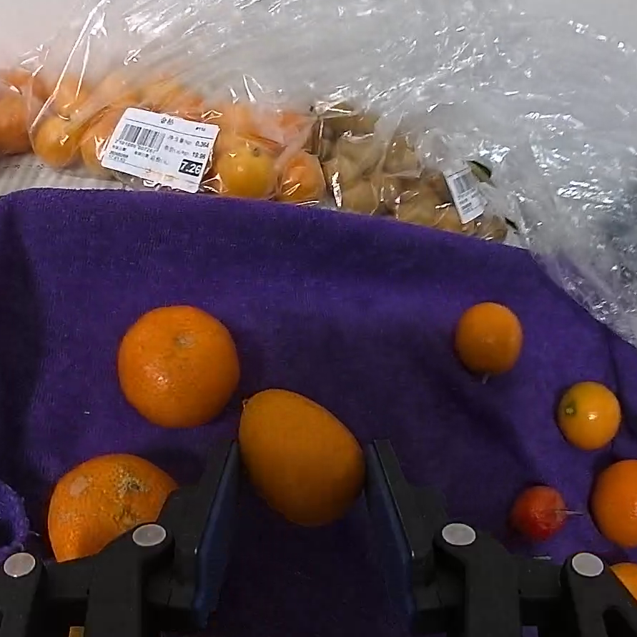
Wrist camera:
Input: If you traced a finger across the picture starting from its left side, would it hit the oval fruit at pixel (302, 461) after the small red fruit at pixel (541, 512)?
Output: no
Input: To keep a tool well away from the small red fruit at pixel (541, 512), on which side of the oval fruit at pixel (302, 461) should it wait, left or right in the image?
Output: left
